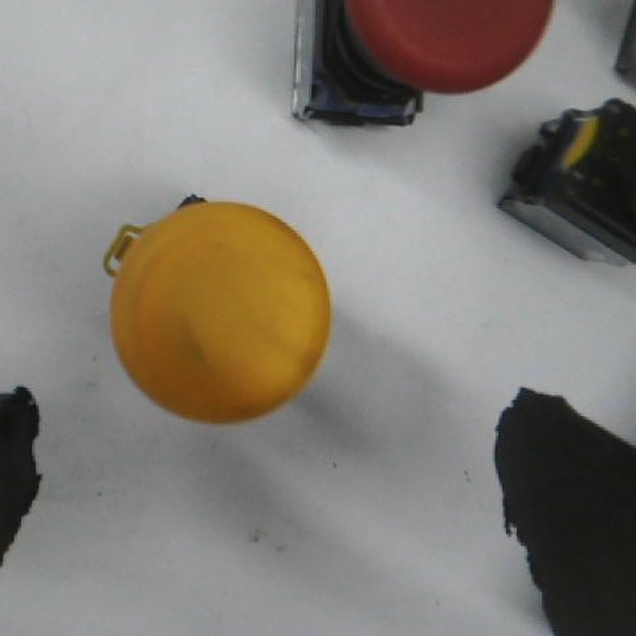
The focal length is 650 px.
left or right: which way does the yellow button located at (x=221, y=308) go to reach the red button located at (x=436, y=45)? right
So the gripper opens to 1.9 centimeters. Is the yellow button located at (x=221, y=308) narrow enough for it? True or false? false
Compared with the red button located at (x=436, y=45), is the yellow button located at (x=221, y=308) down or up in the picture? down
